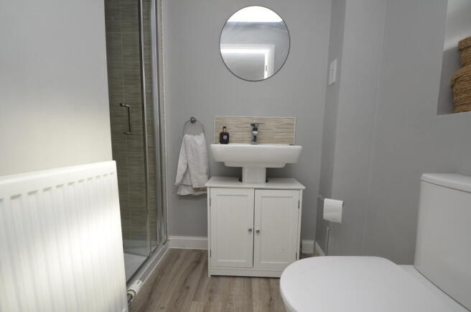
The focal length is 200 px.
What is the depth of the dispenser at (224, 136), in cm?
138.1
